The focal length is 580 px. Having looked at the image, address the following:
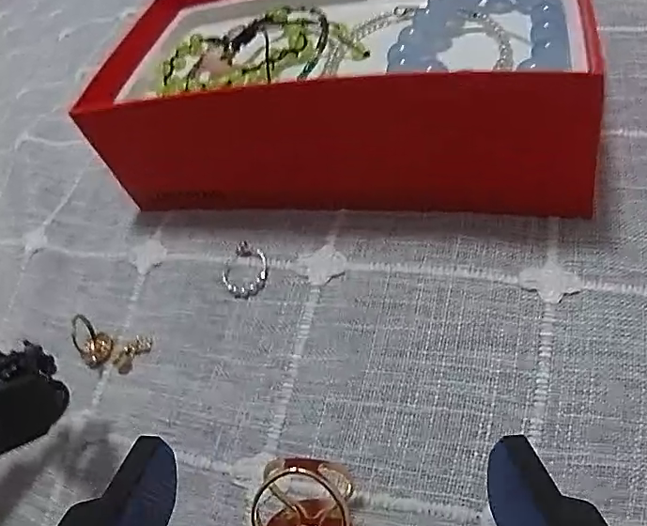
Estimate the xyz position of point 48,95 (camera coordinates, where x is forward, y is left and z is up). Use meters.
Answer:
(0.350, 0.187, 0.116)

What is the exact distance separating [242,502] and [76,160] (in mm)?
208

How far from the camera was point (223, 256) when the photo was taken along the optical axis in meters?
0.205

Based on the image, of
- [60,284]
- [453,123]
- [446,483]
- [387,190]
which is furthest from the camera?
[60,284]

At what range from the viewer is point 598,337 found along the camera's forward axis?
0.473 feet

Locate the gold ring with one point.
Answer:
(300, 512)

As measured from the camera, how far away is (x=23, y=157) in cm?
30.7

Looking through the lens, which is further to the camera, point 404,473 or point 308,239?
point 308,239

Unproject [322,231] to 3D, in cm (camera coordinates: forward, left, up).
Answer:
(19.8, 0.0, 1.1)

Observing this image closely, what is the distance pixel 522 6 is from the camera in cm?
17.9

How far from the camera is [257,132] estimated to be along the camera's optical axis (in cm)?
18.0

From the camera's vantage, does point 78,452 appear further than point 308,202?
No

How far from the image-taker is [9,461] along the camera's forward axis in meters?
0.180

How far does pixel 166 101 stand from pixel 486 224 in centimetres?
11.1

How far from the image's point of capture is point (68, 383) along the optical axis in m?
0.194

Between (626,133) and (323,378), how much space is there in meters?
0.138

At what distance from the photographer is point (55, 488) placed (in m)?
0.168

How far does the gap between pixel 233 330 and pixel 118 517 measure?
0.335 ft

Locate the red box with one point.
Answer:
(353,143)
